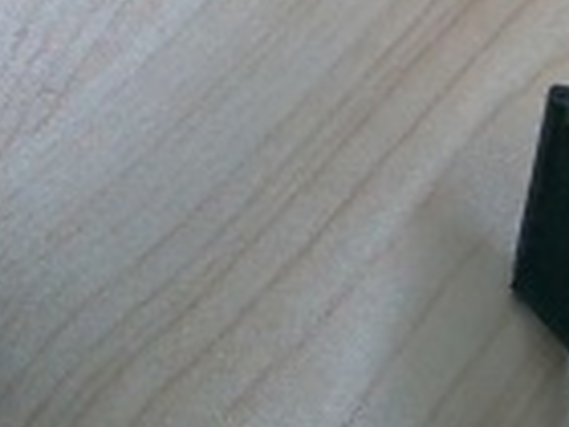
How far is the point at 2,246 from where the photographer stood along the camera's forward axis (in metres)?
0.099

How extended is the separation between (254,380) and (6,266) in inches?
1.21

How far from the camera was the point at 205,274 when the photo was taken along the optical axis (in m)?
0.102

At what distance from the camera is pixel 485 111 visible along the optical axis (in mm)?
116

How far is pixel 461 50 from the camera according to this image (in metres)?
0.119

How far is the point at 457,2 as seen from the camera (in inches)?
4.78

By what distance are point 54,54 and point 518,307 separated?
0.063 meters

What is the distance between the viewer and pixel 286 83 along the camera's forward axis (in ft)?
0.370

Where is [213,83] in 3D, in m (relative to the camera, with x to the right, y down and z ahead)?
(-0.009, -0.016, 0.111)

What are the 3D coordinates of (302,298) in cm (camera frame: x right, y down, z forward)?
(0.2, 1.0, 10.3)

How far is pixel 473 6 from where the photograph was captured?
122 millimetres

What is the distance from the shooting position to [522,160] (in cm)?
11.4

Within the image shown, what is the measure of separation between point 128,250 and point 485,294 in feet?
0.134

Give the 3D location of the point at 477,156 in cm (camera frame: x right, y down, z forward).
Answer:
(2.3, -0.7, 11.3)

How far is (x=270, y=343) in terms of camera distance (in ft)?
0.328
